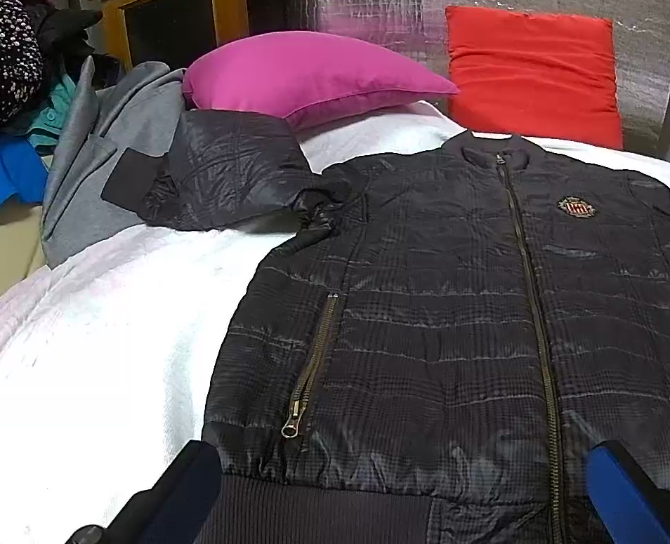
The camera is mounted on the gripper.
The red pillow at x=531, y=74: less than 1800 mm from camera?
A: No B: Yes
B: Yes
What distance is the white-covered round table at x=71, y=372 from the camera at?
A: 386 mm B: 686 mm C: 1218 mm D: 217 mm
A: 386 mm
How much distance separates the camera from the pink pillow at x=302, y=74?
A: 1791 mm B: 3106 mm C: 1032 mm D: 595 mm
D: 595 mm
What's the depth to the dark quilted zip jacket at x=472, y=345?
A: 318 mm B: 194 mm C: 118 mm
A: 318 mm
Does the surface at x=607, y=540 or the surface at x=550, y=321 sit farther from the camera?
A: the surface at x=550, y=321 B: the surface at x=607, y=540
A: the surface at x=550, y=321
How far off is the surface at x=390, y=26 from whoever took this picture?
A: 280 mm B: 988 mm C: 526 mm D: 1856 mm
B: 988 mm
